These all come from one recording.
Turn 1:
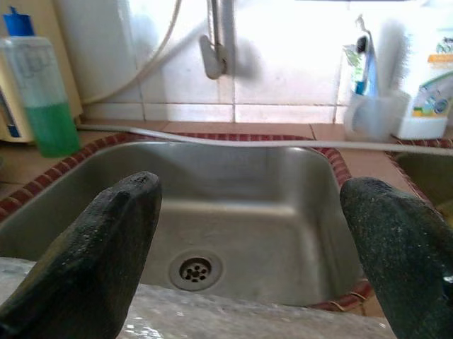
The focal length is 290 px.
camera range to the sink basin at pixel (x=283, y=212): 52.3 cm
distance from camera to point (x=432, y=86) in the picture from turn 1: 41.8 cm
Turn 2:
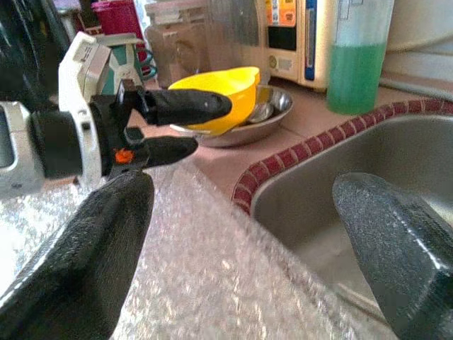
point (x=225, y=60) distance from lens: 44.9 cm
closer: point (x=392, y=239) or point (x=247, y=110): point (x=392, y=239)
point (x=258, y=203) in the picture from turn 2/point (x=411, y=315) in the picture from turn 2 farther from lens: point (x=258, y=203) in the picture from turn 2
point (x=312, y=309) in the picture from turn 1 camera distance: 18.5 cm
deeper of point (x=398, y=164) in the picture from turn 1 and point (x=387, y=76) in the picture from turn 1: point (x=387, y=76) in the picture from turn 1
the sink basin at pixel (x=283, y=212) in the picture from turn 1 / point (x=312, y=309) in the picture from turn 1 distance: 34.2 cm
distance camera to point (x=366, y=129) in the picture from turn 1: 43.2 cm
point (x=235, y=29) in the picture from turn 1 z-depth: 49.3 cm
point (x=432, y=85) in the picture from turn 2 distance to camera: 39.6 cm
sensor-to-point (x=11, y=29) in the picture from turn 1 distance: 37.5 cm
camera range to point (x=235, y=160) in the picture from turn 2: 29.3 cm
